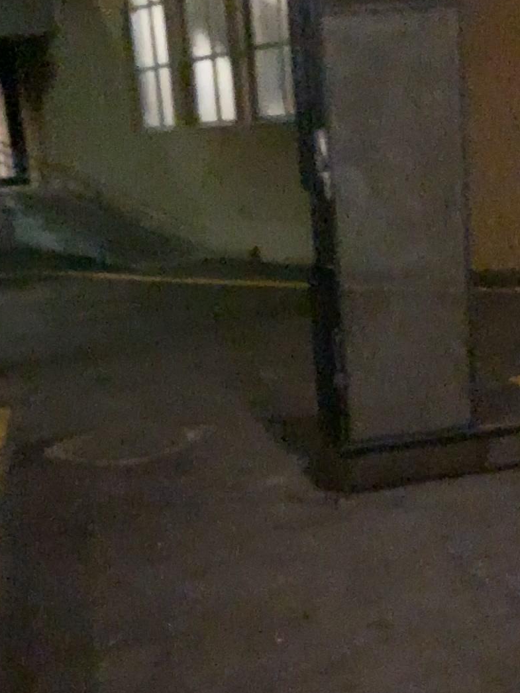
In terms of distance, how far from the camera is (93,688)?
309 cm

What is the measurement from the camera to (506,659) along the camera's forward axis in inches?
120

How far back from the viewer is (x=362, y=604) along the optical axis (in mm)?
3501

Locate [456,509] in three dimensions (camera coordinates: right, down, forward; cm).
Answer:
(80, 67, 429)

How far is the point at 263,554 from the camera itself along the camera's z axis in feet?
13.1

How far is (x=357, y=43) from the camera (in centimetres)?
430

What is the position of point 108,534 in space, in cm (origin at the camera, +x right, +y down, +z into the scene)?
(-62, 77, 434)

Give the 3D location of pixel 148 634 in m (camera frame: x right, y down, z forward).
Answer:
(-0.36, 0.93, 3.41)

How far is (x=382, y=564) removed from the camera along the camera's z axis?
3811 mm

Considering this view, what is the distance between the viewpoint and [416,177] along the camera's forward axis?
4.45 metres

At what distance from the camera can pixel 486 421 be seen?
4762 mm

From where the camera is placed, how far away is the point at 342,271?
14.7ft
